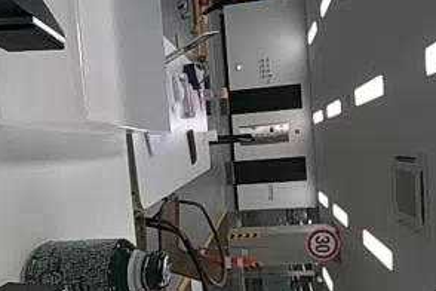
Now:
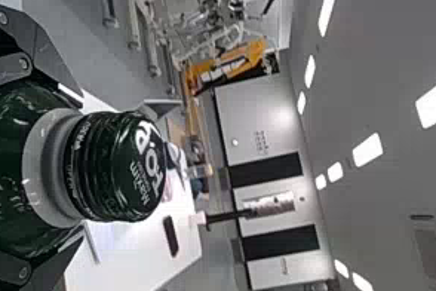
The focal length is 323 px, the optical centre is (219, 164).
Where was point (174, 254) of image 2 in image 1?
[193, 162]
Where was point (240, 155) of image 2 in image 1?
[243, 81]
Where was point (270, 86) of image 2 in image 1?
[283, 12]
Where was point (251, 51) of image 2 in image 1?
out of view
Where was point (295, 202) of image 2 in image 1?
[290, 134]
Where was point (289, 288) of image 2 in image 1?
[272, 212]
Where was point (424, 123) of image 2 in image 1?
[429, 70]
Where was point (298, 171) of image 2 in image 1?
[298, 104]
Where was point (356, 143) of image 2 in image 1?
[360, 82]
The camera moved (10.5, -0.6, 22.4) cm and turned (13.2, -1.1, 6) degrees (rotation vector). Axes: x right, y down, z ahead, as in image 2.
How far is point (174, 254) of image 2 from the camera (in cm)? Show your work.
In image 1: (193, 162)
Lens distortion: small
With the camera's turn undone = (193, 162) rotated by (-13.2, 1.1, -6) degrees = (203, 240)
Shift in x = 203 - 174 = 29 px
Pixels from centre = 203 - 219 = -16 px
Depth = (focal length * move right - pixels from centre * move ahead) / shift = (323 * 10.5 - (-16) * 22.4) / 29 = (3391.5 - (-358.4)) / 29 = 3749.9 / 29 = 129.3 cm
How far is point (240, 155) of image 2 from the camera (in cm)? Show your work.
In image 1: (243, 81)
Lens distortion: small
With the camera's turn undone = (243, 81) rotated by (-13.2, 1.1, -6) degrees = (244, 155)
Shift in x = 244 - 240 = 4 px, too small to triangulate
Depth: about 833.3 cm
